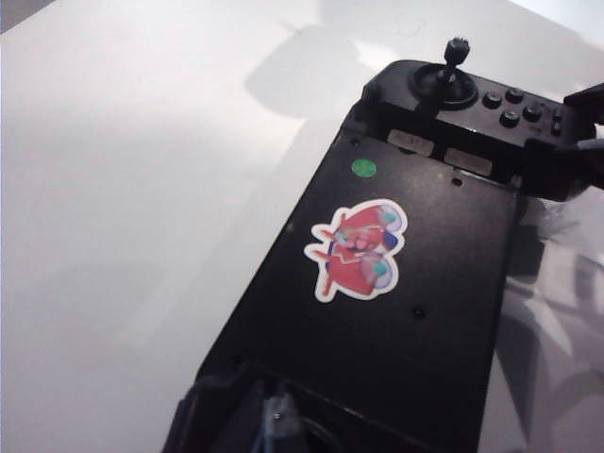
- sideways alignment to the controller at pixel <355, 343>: Right: 23 millimeters.
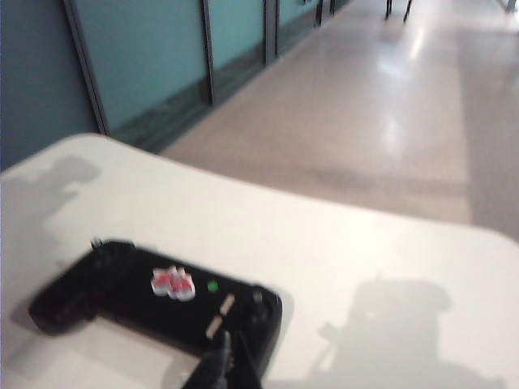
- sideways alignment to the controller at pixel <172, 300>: Left: 80 millimeters.
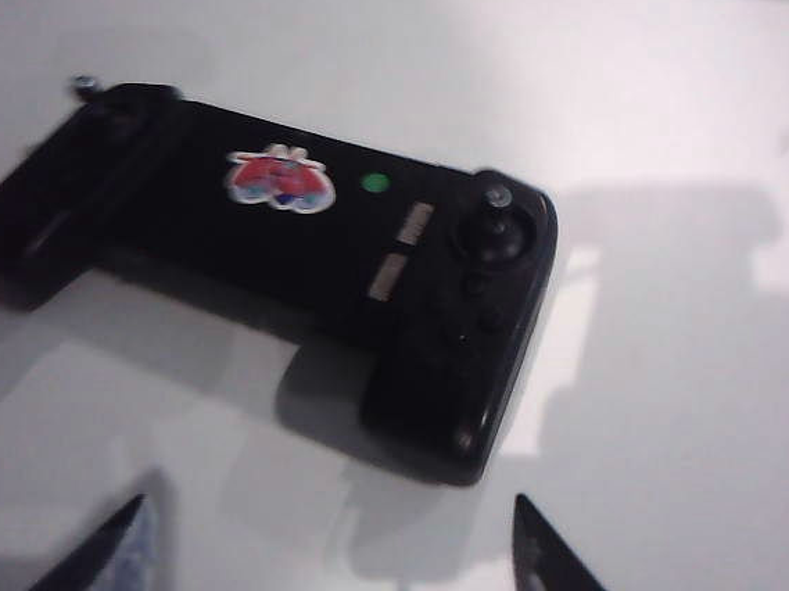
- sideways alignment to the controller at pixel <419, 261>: Right: 17 millimeters.
